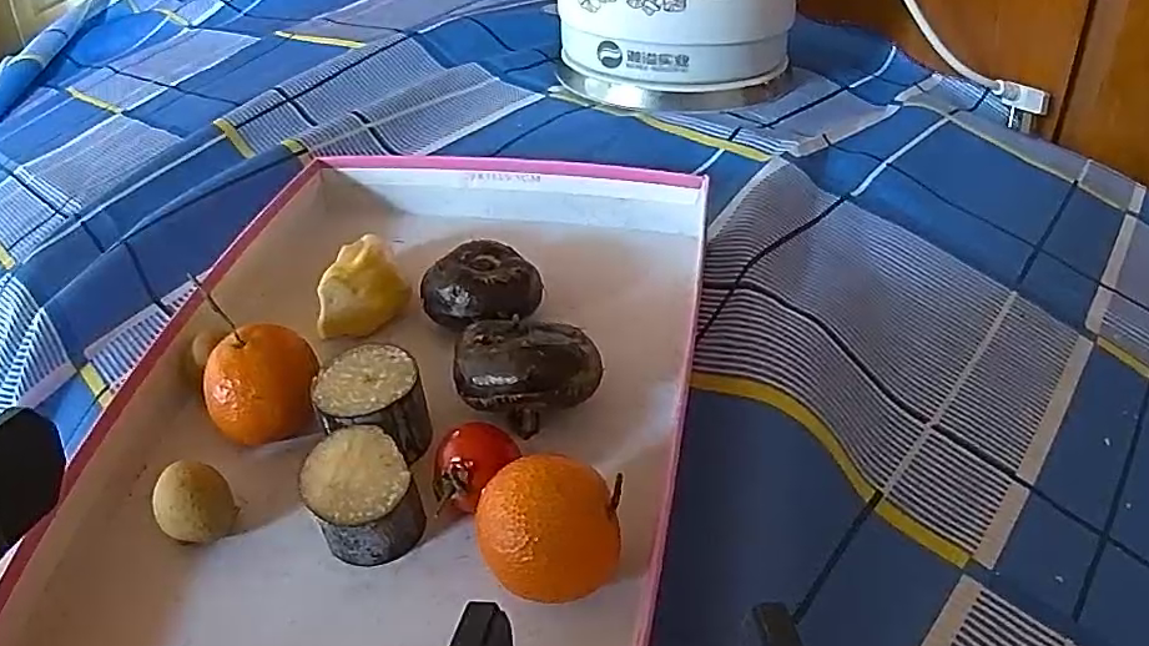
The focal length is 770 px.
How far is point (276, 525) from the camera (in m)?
0.22
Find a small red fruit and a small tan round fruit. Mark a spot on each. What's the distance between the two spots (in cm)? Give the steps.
Small red fruit: at (477, 450), depth ≈ 21.5 cm
Small tan round fruit: at (192, 495), depth ≈ 20.4 cm
Difference across the image ≈ 8.9 cm
Depth difference = 21.5 − 20.4 = 1.1 cm
Distance = √(difference across the image² + depth difference²) = √(8.9² + 1.1²) = 9.0 cm
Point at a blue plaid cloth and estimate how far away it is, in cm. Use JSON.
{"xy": [1114, 506], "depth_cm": 24.0}
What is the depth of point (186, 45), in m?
0.59
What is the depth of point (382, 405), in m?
0.22
